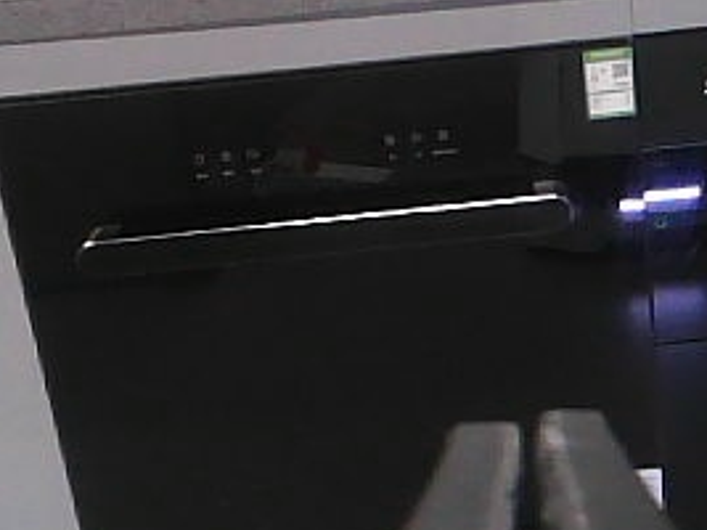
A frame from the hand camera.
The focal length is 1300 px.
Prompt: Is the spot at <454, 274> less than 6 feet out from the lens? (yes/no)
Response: Yes.

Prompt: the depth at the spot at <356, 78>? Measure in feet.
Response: About 3.7 feet.

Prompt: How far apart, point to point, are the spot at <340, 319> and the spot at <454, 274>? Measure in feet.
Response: About 0.4 feet.

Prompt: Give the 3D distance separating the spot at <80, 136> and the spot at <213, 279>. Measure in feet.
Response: About 0.6 feet.

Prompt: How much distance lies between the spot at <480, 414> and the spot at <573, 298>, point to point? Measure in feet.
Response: About 0.5 feet.

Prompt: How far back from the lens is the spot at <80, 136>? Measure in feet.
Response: About 3.9 feet.

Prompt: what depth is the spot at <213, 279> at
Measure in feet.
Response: About 4.0 feet.

